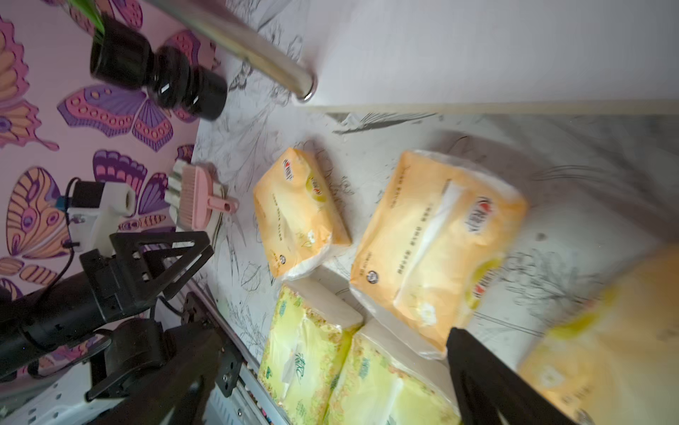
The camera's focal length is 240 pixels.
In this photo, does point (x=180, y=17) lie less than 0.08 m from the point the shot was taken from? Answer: Nope
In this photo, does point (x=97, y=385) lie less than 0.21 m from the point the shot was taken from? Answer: Nope
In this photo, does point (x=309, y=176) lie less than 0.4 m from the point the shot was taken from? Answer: Yep
